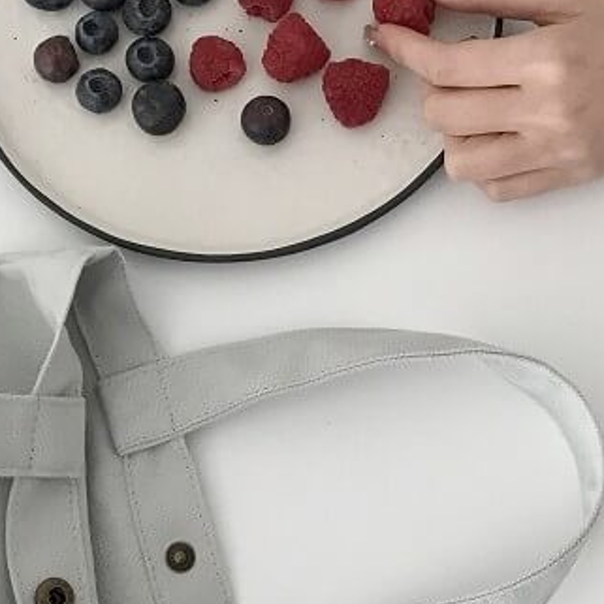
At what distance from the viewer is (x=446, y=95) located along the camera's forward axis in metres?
0.69

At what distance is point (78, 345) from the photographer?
0.68 meters

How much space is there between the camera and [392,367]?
687mm

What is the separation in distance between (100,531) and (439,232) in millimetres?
213

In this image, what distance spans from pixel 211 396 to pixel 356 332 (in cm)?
7

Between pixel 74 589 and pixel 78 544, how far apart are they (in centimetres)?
2

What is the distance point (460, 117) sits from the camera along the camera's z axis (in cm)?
69

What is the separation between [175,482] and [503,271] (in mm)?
185

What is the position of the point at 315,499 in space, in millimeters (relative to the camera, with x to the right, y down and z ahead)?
(6, 90, 675)

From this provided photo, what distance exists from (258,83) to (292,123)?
27mm

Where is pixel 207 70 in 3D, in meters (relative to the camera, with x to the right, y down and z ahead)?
(-0.05, -0.11, 0.70)

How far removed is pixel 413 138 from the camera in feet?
2.33

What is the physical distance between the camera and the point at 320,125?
0.71 m

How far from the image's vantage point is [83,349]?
683 millimetres

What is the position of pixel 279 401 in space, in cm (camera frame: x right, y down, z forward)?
(-1, 5, 69)

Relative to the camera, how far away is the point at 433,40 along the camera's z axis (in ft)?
2.28

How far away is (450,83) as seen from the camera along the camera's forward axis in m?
0.69

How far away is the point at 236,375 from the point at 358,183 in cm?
11
